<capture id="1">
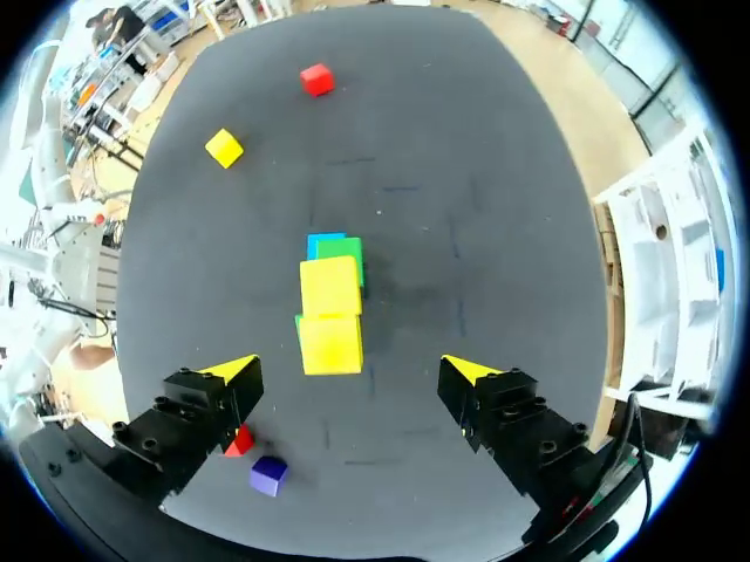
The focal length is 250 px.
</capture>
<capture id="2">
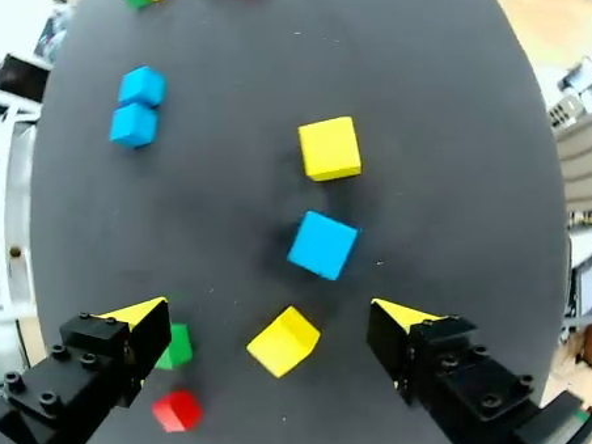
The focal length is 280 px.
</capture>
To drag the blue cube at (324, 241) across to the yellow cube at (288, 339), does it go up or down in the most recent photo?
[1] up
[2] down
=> 2
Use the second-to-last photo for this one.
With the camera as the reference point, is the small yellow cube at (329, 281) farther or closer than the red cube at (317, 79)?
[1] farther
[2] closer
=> 2
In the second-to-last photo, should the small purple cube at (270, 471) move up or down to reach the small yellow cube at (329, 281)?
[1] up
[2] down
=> 1
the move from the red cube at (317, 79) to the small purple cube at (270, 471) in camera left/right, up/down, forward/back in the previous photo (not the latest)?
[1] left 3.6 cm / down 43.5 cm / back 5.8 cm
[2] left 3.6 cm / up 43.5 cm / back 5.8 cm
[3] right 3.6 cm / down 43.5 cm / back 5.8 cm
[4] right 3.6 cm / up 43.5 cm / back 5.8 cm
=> 1
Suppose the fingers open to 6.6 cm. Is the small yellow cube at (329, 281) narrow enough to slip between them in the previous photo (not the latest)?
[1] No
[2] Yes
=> 2
